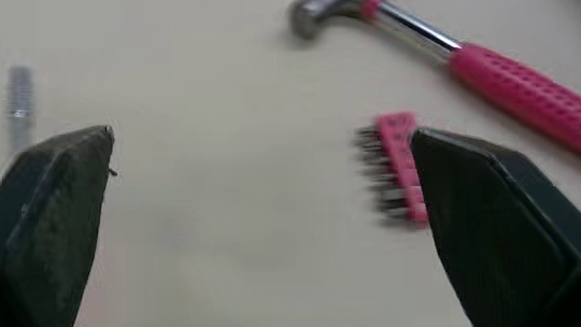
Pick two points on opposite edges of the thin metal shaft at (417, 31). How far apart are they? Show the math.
Real size ≈ 4.3 cm
Opposite edges: (379, 9), (452, 52)
Size in the image = √((452 − 379)² + (52 − 9)²) = 85 px
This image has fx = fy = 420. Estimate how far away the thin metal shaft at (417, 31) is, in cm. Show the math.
Distance = focal length × real size / size in the image = 420 × 4.3 / 85 = 21.2 cm
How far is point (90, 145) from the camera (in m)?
0.09
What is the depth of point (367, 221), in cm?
16.0
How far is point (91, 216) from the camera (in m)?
0.08
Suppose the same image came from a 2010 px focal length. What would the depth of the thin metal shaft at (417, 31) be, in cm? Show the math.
Distance = focal length × real size / size in the image = 2010 × 4.3 / 85 = 101.7 cm
